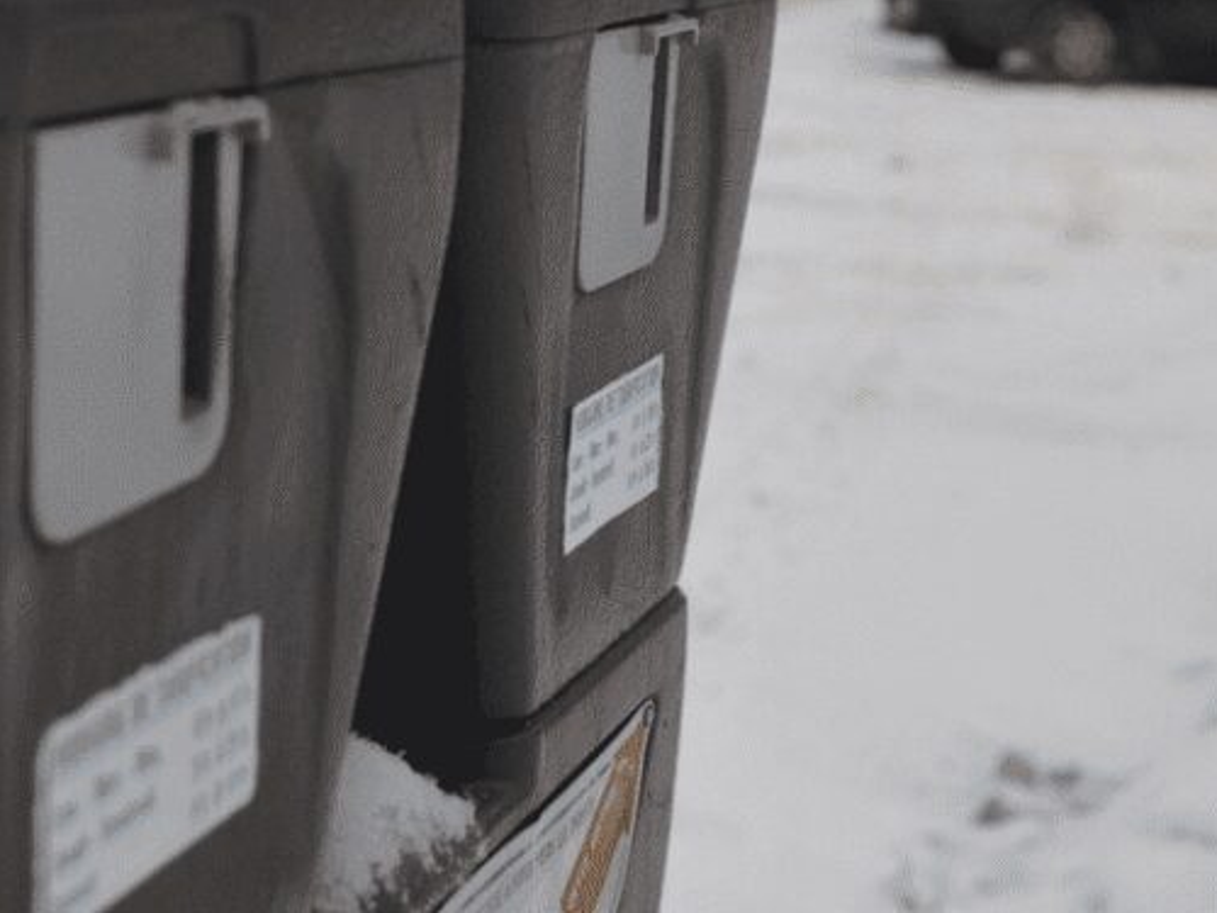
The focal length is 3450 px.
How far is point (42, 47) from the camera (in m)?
0.65
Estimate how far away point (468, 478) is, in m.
0.90
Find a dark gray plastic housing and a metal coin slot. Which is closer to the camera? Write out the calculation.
Dark gray plastic housing: pixel (536, 183), depth ≈ 87.4 cm
Metal coin slot: pixel (132, 307), depth ≈ 69.4 cm
Depths: 69.4 < 87.4
Closer: metal coin slot
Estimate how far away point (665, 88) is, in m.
0.95
